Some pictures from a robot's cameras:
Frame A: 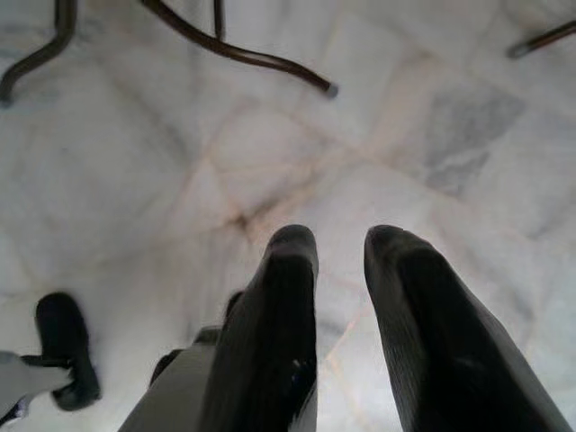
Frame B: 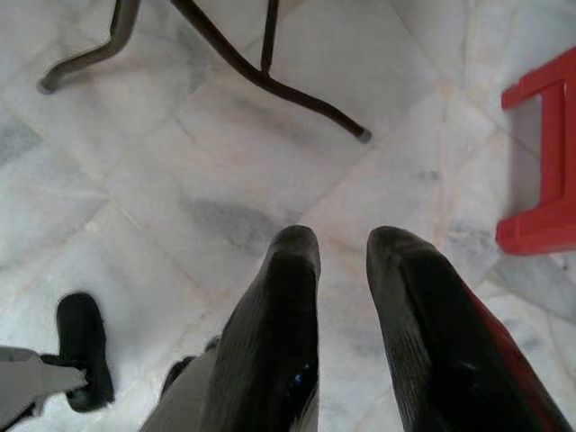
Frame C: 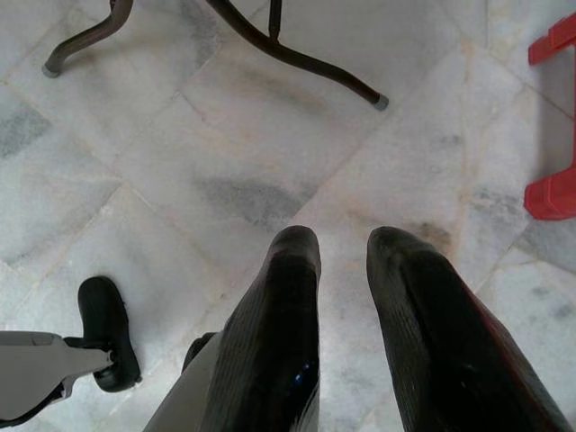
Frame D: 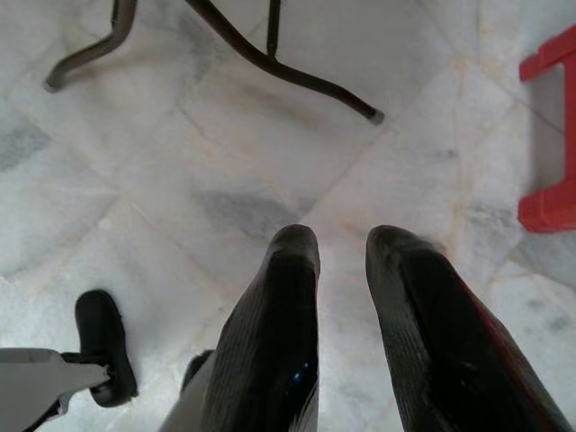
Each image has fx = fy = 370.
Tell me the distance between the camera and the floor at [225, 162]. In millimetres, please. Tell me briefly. Roughly 676 mm from the viewpoint.
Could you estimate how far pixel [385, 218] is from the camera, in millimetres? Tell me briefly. I'd estimate 665 mm.
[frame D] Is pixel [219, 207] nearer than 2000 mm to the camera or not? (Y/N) Y
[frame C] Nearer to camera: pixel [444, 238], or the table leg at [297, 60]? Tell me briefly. the table leg at [297, 60]
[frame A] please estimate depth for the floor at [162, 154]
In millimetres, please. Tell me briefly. Roughly 684 mm.
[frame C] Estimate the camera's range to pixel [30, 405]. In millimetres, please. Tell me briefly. It's about 389 mm away.
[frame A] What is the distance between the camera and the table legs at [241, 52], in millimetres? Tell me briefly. Its depth is about 578 mm.
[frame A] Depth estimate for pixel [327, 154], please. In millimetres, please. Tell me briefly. I'd estimate 684 mm.
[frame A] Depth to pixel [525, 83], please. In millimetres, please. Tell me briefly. Pixel [525, 83] sits about 774 mm away.
